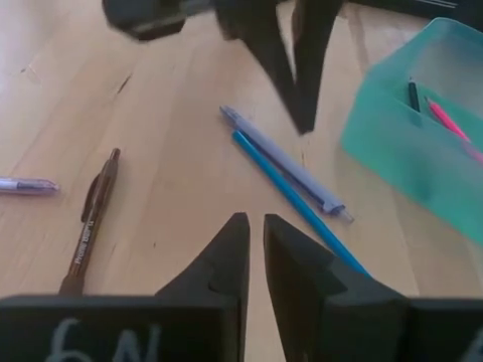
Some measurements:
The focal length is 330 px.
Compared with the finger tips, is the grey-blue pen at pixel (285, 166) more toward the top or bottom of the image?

The grey-blue pen at pixel (285, 166) is closer to the top edge than the finger tips.

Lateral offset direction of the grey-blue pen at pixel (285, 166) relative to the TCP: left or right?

Right, that's it.

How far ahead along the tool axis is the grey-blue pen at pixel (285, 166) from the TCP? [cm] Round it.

Looks like 15 cm.

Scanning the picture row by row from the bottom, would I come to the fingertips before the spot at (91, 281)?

No.

